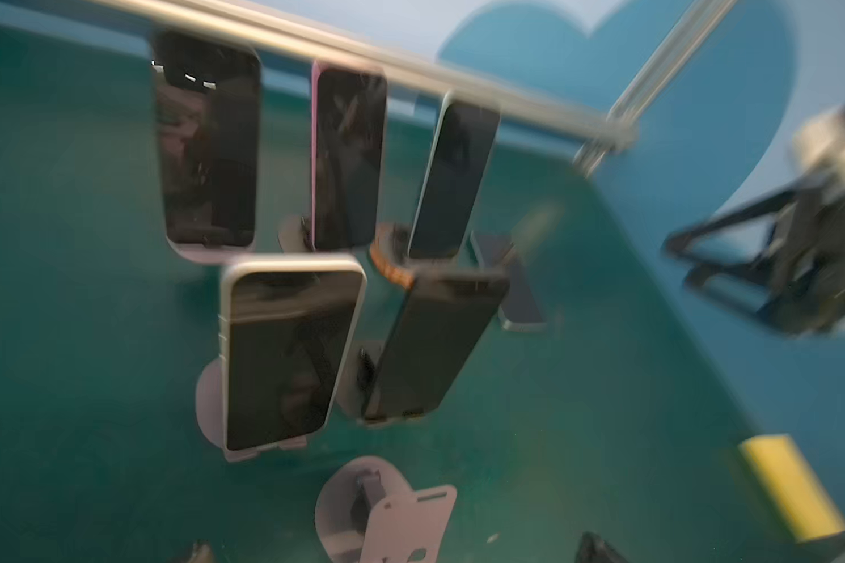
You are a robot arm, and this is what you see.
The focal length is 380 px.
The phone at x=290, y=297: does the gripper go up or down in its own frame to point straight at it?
In the gripper's own frame, pointing straight at the phone at x=290, y=297 requires the gripper to move up.

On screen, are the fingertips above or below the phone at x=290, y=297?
In the 2D image, the fingertips are below the phone at x=290, y=297.

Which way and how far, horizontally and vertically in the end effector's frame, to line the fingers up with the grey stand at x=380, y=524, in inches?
The gripper should go 0.2 in left and 4.1 in down.

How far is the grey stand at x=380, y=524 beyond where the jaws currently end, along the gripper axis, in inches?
About 3.6 in.

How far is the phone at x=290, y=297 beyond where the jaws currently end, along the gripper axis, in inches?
About 4.1 in.

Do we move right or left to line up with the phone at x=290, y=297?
Left, judging by the image.

